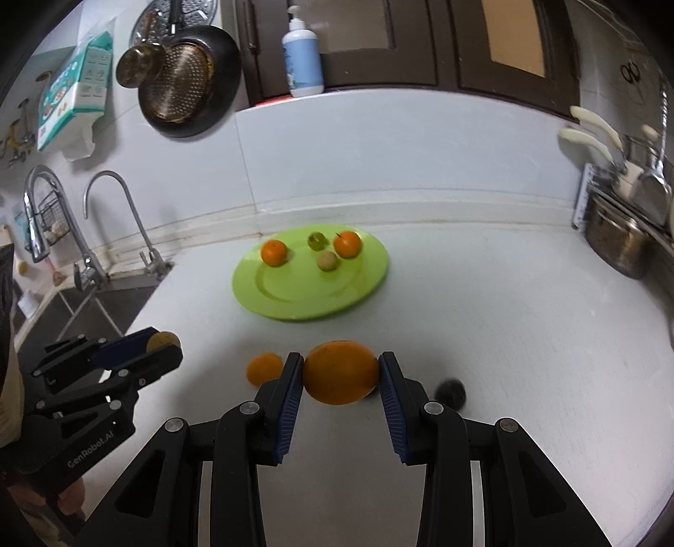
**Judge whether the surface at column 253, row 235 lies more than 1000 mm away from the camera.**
no

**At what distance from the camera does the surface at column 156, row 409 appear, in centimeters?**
Maybe 20.9 cm.

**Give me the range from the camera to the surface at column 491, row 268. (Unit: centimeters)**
I'd say 33.5 cm.

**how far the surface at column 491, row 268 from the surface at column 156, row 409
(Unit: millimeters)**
Just about 470 mm.

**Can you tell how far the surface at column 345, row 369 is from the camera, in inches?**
It's 4.1 in away.

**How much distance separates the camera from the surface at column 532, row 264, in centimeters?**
I'd estimate 33.2 cm.

